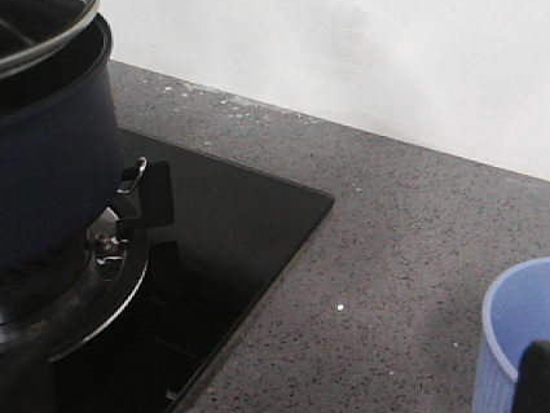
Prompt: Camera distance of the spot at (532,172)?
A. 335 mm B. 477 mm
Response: B

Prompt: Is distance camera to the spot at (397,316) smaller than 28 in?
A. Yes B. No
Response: A

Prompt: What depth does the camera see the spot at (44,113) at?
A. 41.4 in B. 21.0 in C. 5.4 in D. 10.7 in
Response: D

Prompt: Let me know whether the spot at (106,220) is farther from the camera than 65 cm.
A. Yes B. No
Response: B

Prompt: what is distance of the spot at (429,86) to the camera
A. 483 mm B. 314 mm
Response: A

